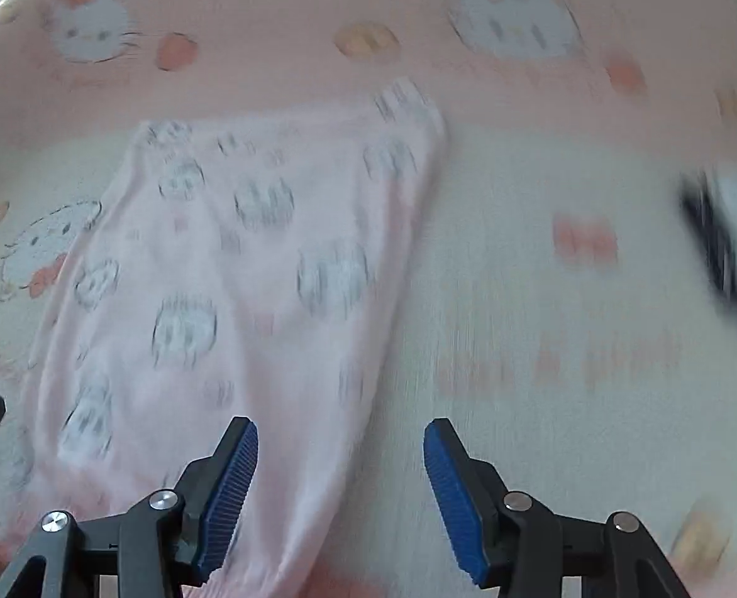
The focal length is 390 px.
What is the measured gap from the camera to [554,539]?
6.1cm

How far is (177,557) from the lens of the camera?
0.056 meters

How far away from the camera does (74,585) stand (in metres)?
0.042

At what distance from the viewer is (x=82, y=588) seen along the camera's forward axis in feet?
0.145

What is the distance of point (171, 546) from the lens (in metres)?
0.059

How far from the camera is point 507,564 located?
0.195 feet

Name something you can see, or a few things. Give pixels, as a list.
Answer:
- bed (559, 421)
- pink printed pyjama trousers (239, 320)

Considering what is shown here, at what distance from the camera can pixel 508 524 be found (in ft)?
0.226

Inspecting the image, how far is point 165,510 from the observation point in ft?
0.214

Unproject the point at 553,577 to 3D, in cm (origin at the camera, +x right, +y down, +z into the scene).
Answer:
(3.5, 4.9, 5.1)

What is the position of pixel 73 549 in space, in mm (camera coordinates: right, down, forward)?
(-60, 50, 49)
